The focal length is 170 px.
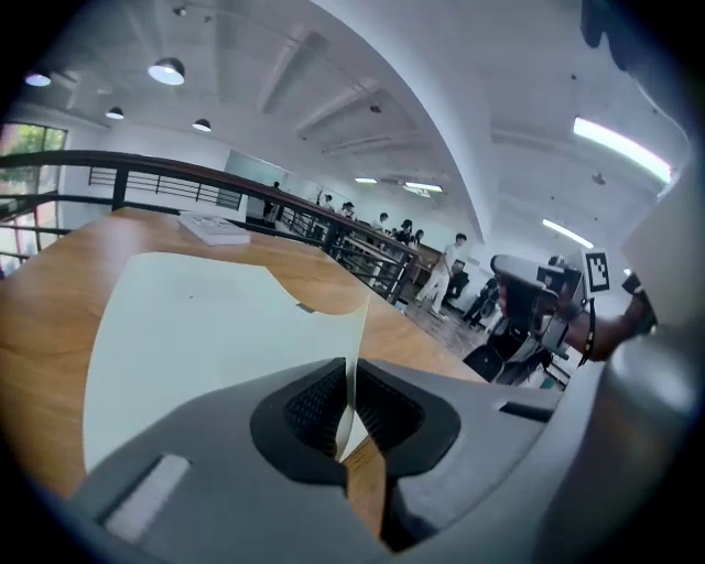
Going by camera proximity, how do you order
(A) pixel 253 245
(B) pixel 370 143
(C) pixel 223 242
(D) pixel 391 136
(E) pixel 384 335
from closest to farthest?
(E) pixel 384 335 → (C) pixel 223 242 → (A) pixel 253 245 → (D) pixel 391 136 → (B) pixel 370 143

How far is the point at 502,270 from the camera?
0.172 metres

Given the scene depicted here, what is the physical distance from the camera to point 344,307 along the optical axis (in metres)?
0.440

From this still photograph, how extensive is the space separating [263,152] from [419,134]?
17.604ft

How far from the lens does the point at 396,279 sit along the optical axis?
2.142 meters

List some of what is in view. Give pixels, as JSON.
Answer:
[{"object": "cover", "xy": [208, 331]}]

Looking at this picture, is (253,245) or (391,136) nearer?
(253,245)

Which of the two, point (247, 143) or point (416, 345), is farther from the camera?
point (247, 143)

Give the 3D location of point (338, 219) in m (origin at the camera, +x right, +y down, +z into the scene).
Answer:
(-0.072, -0.401, 1.105)

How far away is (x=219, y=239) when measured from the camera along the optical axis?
442 millimetres

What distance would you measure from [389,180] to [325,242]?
579.4cm

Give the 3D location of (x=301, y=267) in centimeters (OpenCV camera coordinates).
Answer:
(-17.1, -3.9, 57.9)

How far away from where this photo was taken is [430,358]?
14.53 inches

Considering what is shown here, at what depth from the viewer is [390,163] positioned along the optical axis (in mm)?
4715

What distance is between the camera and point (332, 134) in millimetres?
4367

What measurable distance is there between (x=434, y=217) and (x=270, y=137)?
658.7 centimetres

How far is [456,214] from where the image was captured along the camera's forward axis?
4916mm

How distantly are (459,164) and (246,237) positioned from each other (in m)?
2.458
